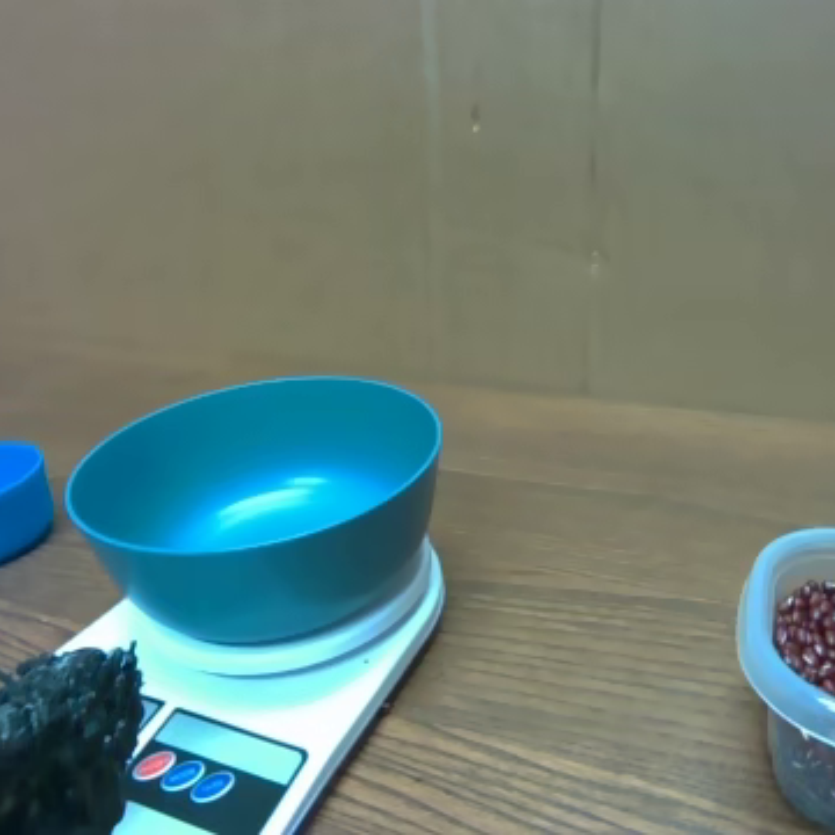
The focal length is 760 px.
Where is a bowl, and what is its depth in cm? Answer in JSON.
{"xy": [247, 502], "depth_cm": 41.9}
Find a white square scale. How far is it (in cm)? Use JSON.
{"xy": [256, 717], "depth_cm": 30.8}
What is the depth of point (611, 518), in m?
0.479
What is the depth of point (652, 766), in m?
0.307
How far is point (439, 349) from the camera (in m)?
0.696
